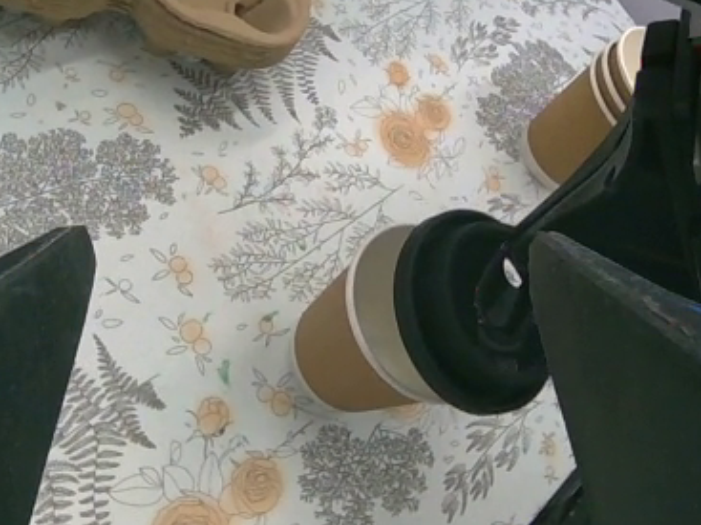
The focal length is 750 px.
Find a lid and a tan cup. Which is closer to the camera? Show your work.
Lid: pixel (489, 371), depth ≈ 29.9 cm
Tan cup: pixel (354, 365), depth ≈ 33.9 cm
Depths: 29.9 < 33.9
Answer: lid
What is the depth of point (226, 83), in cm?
47.4
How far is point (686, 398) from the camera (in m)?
0.087
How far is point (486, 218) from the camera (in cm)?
33.2
